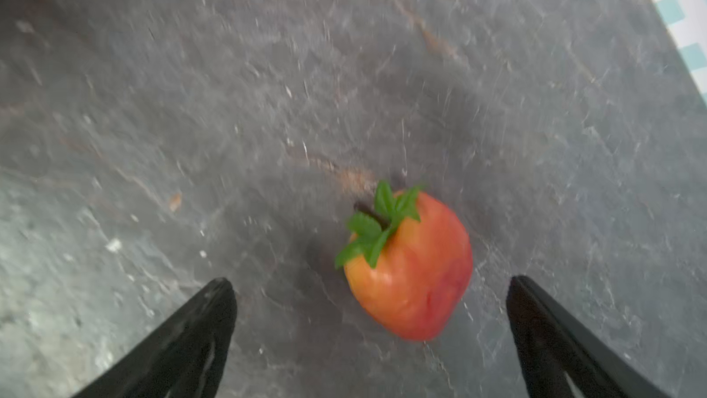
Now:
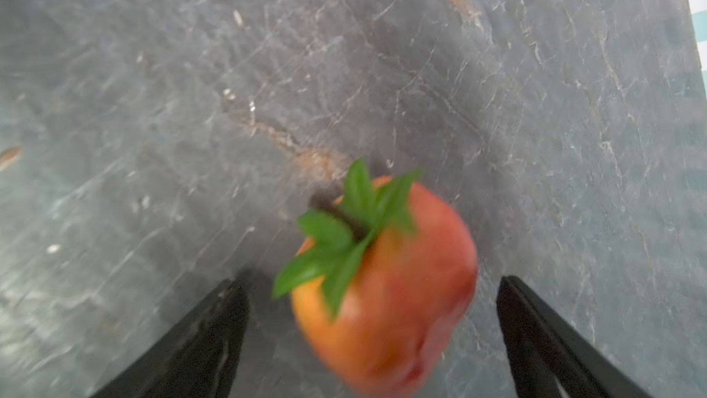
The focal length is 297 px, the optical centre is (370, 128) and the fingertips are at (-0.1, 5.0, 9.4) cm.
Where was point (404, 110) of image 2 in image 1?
[409, 132]
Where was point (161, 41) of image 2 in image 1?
[247, 116]
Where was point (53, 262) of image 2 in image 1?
[204, 263]
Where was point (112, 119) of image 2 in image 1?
[225, 169]
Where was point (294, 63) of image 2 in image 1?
[328, 114]
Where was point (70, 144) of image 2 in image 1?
[205, 188]
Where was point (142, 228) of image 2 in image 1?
[250, 237]
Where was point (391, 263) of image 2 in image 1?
[407, 243]
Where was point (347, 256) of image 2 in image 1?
[377, 239]
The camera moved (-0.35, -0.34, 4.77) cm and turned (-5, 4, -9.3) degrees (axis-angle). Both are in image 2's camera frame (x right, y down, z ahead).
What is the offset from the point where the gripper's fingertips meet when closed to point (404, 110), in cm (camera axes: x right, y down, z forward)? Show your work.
Same point in image 1: (409, 132)
Lens distortion: small
Corrected for the turn = (409, 132) rotated by (5, -4, 9.3) degrees = (389, 111)
Shift in x = 389 - 404 = -15 px
Pixels from centre = 389 - 370 = 19 px
Depth = (focal length · move right - pixels from centre · move ahead) / shift = (297 · (-0.35) - 19 · 4.77) / (-15) = (-103.95 - 90.63) / (-15) = -194.58 / (-15) = 13.0 cm
Right of the camera = (x - centre x) · depth / focal length = (404 - 370) · 13.0 / 297 = 1.5 cm
Down from the camera = (y - centre y) · depth / focal length = (110 - 128) · 13.0 / 297 = -0.8 cm
From the fingertips = (right, down, depth) - fingertips = (1.5, -0.8, 13.0) - (-0.1, 5.0, 9.4) = (1.6, -5.8, 3.6) cm
Is that point where the fingertips would close? no
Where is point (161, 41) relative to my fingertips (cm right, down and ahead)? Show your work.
Same point in image 1: (247, 116)
Lens distortion: small
Corrected for the turn = (247, 116) rotated by (5, -4, 9.3) degrees = (226, 67)
Shift in x = 226 - 161 = 65 px
Pixels from centre = 226 - 370 = -144 px
Depth = (focal length · move right - pixels from centre · move ahead) / shift = (297 · (-0.35) - (-144) · 4.77) / 65 = (-103.95 - (-686.88)) / 65 = 582.93 / 65 = 9.0 cm
Right of the camera = (x - centre x) · depth / focal length = (161 - 370) · 9.0 / 297 = -6.3 cm
Down from the camera = (y - centre y) · depth / focal length = (41 - 128) · 9.0 / 297 = -2.6 cm
From the fingertips = (right, down, depth) - fingertips = (-6.3, -2.6, 9.0) - (-0.1, 5.0, 9.4) = (-6.2, -7.6, -0.4) cm
Is that point where the fingertips would close? no
